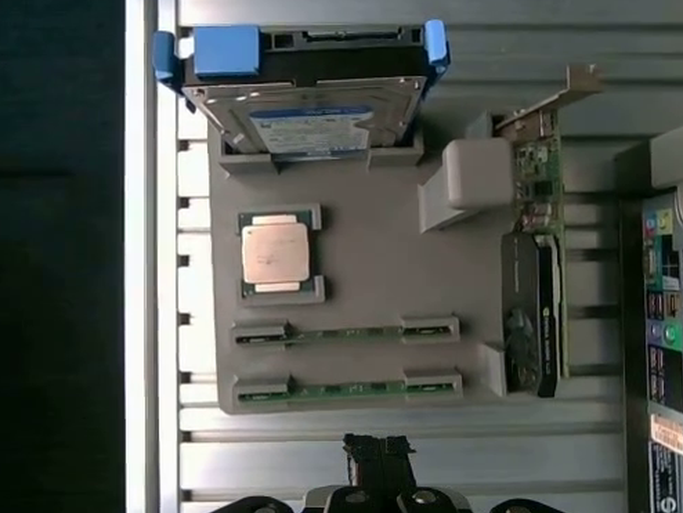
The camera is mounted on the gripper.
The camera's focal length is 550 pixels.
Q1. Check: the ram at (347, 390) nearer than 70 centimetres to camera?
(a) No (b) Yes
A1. b

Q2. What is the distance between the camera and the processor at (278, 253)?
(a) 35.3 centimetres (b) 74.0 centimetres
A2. a

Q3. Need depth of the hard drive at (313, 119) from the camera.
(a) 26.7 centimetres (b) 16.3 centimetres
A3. a

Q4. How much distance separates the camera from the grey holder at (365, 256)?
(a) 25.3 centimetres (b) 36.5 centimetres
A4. b

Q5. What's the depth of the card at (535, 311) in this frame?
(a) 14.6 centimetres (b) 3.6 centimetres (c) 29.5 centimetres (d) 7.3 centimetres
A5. c

